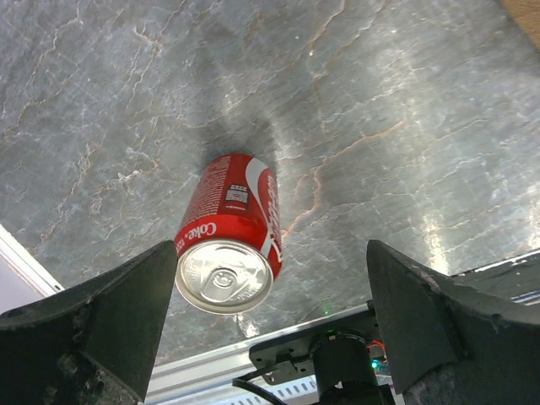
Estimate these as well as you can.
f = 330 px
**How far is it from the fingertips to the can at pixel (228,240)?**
27 mm

